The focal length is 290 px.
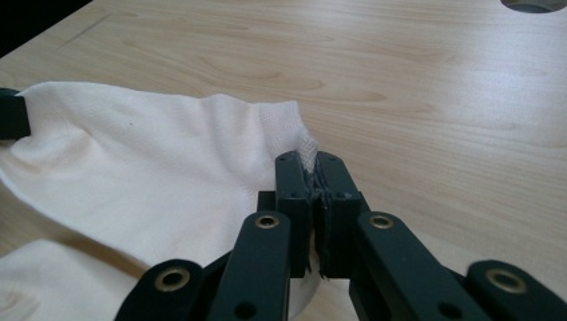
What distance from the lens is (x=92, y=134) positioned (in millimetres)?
156

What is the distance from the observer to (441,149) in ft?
0.59

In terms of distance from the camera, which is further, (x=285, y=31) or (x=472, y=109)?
(x=285, y=31)

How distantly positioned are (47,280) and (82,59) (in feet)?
0.87

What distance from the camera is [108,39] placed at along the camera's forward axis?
35.4cm

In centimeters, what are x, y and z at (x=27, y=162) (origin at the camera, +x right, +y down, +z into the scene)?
(-13.4, 0.1, 15.1)

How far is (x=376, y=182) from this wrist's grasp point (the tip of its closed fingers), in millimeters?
80

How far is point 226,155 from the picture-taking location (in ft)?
0.45

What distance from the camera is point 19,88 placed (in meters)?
0.32

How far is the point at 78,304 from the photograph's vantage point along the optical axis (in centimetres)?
16.3

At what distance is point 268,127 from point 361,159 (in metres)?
0.08

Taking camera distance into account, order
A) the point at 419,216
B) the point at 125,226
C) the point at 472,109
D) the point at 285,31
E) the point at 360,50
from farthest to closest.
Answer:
the point at 285,31
the point at 360,50
the point at 472,109
the point at 419,216
the point at 125,226

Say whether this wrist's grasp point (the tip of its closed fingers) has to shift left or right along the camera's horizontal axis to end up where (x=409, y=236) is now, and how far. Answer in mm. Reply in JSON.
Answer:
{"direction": "right", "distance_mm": 20}

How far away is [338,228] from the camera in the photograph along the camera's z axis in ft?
0.25

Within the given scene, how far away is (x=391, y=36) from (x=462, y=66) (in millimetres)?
67

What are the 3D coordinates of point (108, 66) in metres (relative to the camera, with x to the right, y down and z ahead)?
(-0.189, -0.104, 0.315)

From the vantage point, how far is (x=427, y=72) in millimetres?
223

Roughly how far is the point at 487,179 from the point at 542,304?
0.443ft

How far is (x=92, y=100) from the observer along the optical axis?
152mm

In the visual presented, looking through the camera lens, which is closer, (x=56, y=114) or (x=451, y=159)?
(x=56, y=114)

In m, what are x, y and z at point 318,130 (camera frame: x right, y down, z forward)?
(0.026, -0.022, 0.208)

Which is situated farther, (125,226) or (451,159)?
(451,159)

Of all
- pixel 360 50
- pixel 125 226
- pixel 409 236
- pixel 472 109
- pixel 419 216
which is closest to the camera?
pixel 409 236

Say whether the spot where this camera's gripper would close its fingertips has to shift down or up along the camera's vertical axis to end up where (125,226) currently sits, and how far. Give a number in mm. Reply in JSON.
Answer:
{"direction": "down", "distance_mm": 23}

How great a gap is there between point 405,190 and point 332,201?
111 mm

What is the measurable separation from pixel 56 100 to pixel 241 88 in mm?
134

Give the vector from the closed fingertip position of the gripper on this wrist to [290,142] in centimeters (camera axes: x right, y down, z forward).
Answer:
(-0.6, -1.6, 0.6)
